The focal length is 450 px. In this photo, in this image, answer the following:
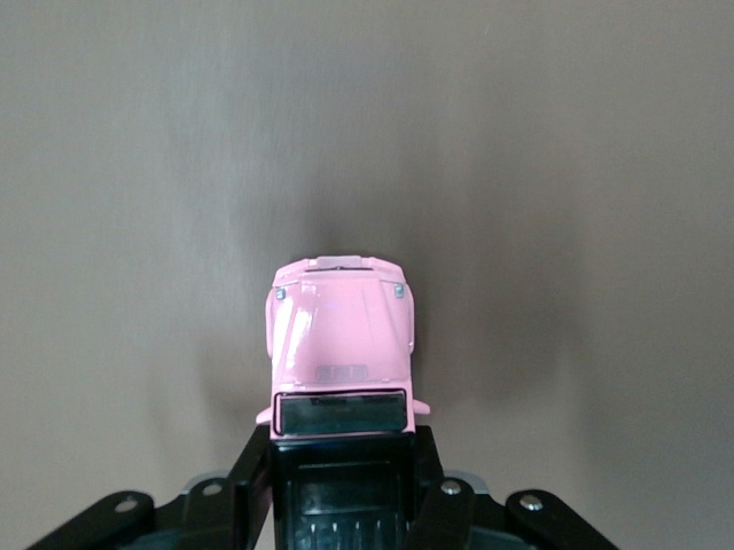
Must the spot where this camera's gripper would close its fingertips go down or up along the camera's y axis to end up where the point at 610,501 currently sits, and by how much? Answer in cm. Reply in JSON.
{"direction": "down", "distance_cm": 3.3}

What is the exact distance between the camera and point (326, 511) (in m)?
0.130

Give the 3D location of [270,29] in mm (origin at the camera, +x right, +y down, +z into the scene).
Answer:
(-36, -91, 159)

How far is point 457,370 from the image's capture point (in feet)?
0.585

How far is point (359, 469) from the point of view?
0.433 ft

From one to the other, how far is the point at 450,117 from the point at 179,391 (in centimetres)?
14.7

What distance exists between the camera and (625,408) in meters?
0.186

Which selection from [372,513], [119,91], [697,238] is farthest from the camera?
[697,238]

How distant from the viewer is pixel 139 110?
159 millimetres

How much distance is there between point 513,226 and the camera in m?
0.174

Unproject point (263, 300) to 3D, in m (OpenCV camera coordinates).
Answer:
(-0.041, 0.008, 0.169)

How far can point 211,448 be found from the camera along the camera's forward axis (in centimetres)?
17.4

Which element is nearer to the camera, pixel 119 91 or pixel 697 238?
pixel 119 91

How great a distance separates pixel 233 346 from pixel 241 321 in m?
0.010

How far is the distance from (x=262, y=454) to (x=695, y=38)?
0.220 metres

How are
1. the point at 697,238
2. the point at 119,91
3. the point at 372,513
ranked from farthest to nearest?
the point at 697,238 → the point at 119,91 → the point at 372,513

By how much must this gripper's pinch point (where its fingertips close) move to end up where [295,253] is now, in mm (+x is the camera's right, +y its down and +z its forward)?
(-18, -72, 4)

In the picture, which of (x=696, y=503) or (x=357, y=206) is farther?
(x=696, y=503)

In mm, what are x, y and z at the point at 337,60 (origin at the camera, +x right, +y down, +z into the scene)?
(-12, -81, 162)

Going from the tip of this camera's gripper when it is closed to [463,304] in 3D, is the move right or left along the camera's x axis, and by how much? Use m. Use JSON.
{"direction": "right", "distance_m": 0.047}

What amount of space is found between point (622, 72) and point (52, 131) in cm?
21.3

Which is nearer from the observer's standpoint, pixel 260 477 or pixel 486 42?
pixel 260 477

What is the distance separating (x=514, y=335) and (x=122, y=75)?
0.176 metres

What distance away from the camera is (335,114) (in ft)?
0.539

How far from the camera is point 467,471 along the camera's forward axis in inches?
7.21

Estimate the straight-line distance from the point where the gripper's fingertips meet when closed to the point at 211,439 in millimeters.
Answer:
53
